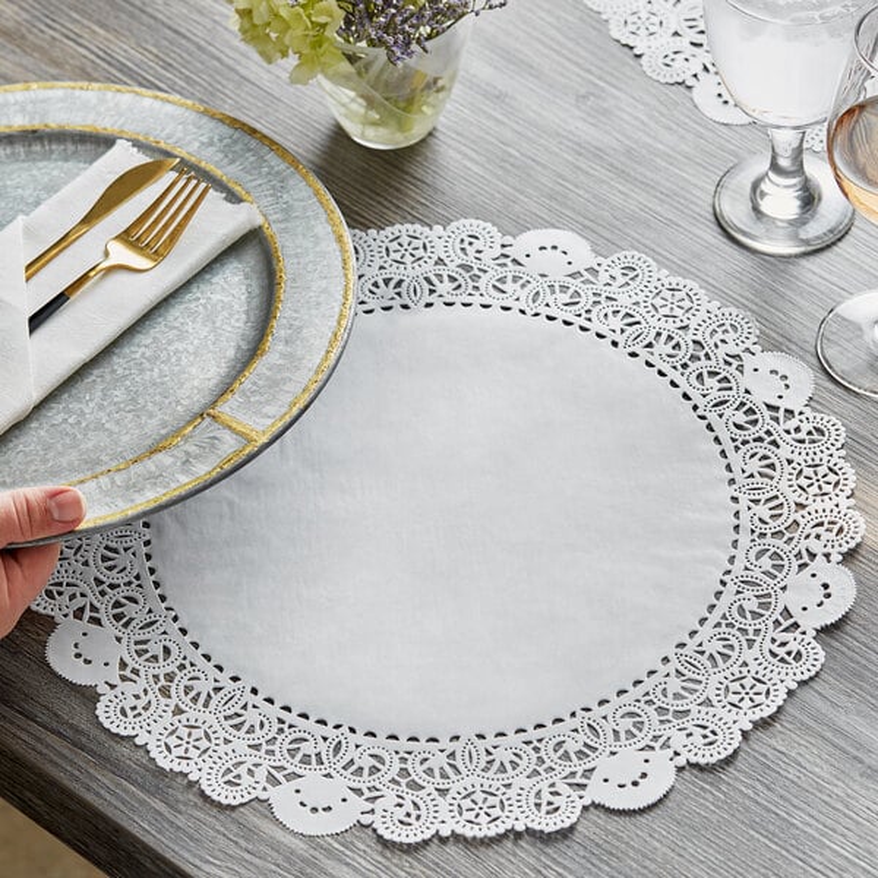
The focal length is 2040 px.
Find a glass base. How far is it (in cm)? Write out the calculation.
Pixel: (782, 230)
Endpoints: (714, 204), (852, 220)
Size in pixels = √((852 − 714)² + (220 − 204)²) = 139 px
Physical size ≈ 7.5 cm
Depth = focal length × physical size ÷ size in pixels = 2040 × 7.5 ÷ 139 = 110.1 cm
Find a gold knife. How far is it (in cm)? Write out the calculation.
Pixel: (104, 207)
Endpoints: (25, 272), (177, 158)
Size in pixels = √((177 − 25)² + (272 − 158)²) = 190 px
Physical size ≈ 10.0 cm
Depth = focal length × physical size ÷ size in pixels = 2040 × 10.0 ÷ 190 = 107.4 cm
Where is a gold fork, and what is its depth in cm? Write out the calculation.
Pixel: (139, 239)
Endpoints: (29, 329), (207, 183)
Size in pixels = √((207 − 29)² + (329 − 183)²) = 230 px
Physical size ≈ 11.8 cm
Depth = focal length × physical size ÷ size in pixels = 2040 × 11.8 ÷ 230 = 104.7 cm
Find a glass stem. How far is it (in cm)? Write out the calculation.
Pixel: (785, 179)
Endpoints: (783, 220), (788, 129)
Size in pixels = √((788 − 783)² + (220 − 129)²) = 91 px
Physical size ≈ 5.0 cm
Depth = focal length × physical size ÷ size in pixels = 2040 × 5.0 ÷ 91 = 112.1 cm
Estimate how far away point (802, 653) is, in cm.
94.9
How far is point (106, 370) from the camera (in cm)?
102.1
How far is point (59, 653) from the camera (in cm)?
96.7
